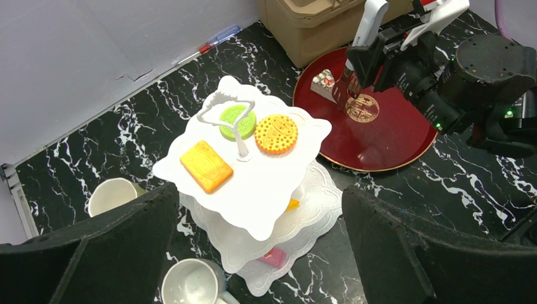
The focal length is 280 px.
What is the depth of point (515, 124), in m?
0.300
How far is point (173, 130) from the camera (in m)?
0.616
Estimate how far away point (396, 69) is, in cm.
36.5
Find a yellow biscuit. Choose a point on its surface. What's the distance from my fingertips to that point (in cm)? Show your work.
Where the fingertips would meet: pixel (259, 187), depth ≈ 14.9 cm
Yellow biscuit: pixel (208, 168), depth ≈ 29.4 cm
Ahead = object depth - fingertip depth = 29.4 - 14.9 = 14.5 cm
Right of the fingertips ≈ -5.7 cm
Down from the fingertips ≈ -0.3 cm
Total distance = √(ahead² + right² + down²) = √(14.5² + (-5.7)² + (-0.3)²) = 15.6 cm
